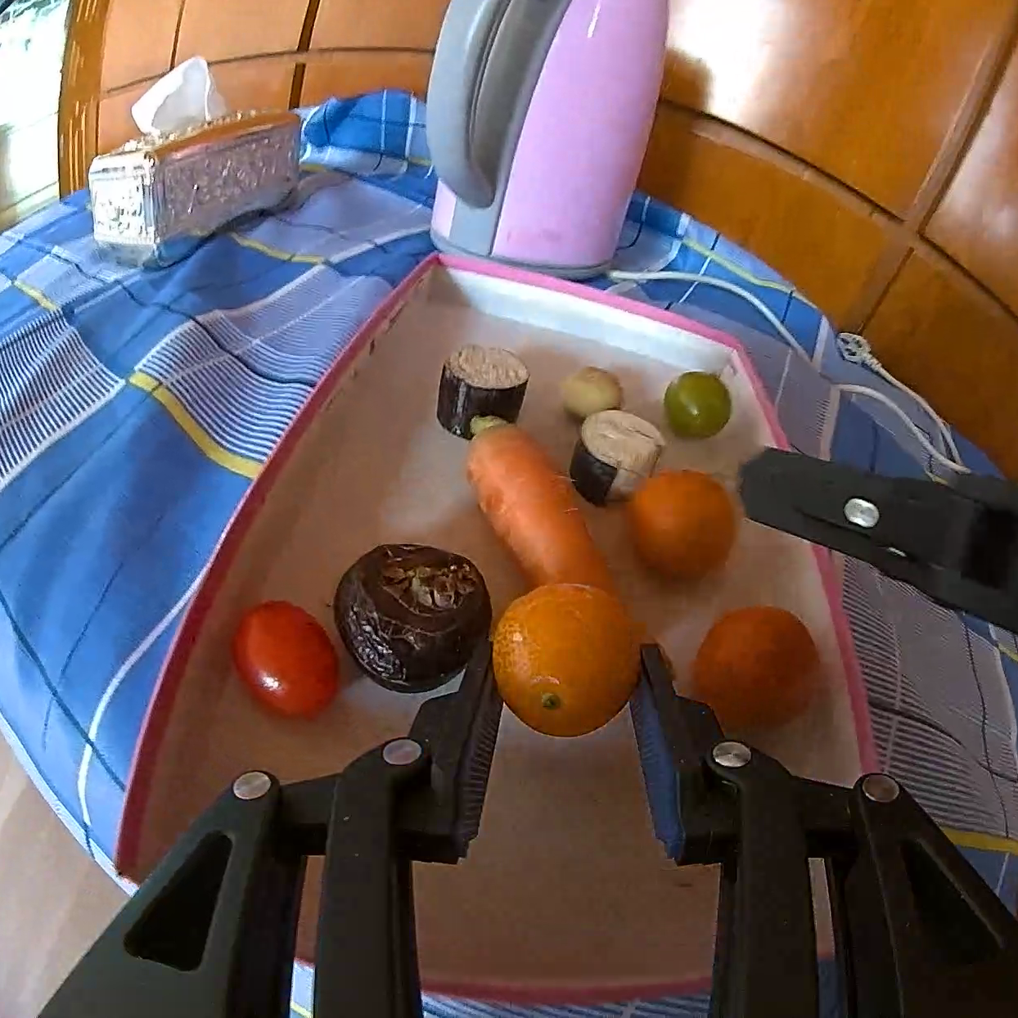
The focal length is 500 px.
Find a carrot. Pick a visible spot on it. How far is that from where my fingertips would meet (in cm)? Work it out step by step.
Where the fingertips would meet: pixel (561, 655), depth ≈ 13.1 cm
Carrot: pixel (536, 503), depth ≈ 14.9 cm
Forward = object depth - fingertip depth = 14.9 - 13.1 = 1.8 cm
Right of the fingertips ≈ -0.8 cm
Down from the fingertips ≈ -4.1 cm
Straight-line distance = √(forward² + right² + down²) = √(1.8² + (-0.8)² + (-4.1)²) = 4.5 cm
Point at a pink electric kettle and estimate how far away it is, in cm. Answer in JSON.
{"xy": [544, 110], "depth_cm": 22.0}
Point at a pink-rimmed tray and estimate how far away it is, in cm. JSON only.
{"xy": [240, 528], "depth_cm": 11.5}
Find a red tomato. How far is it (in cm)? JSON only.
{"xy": [286, 659], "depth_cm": 10.1}
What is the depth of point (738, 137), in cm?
35.7
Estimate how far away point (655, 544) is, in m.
0.161
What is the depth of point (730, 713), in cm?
13.0
